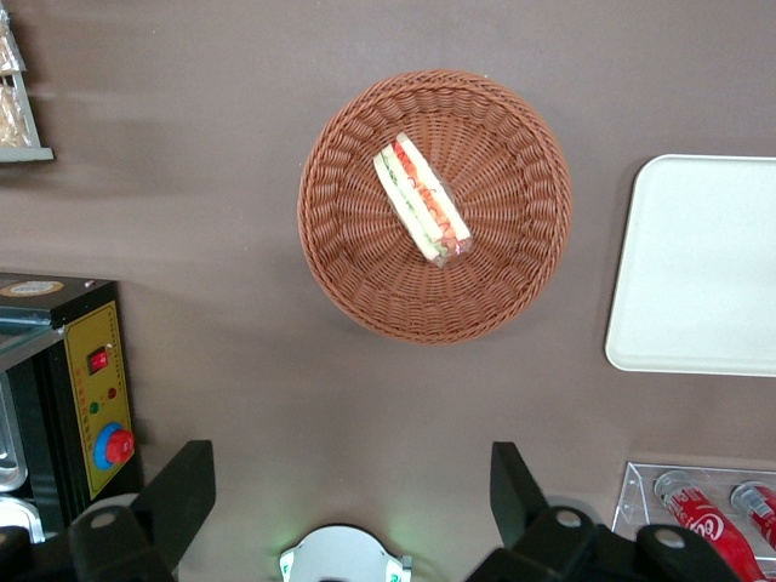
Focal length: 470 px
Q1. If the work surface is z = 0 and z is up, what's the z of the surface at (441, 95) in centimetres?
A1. It's 4.3 cm up.

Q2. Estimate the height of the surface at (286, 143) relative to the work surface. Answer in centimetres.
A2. Its height is 0.0 cm.

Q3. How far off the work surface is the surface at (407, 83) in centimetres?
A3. It's 5.6 cm up.

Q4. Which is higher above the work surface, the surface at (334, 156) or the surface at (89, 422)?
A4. The surface at (89, 422) is higher.

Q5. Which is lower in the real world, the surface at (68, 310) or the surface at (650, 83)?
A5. It's the surface at (650, 83).

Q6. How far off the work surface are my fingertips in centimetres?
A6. The drop is 42.4 cm.

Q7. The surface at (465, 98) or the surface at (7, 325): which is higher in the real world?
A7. The surface at (7, 325) is higher.

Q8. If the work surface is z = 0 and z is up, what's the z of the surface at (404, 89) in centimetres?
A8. Its height is 5.8 cm.

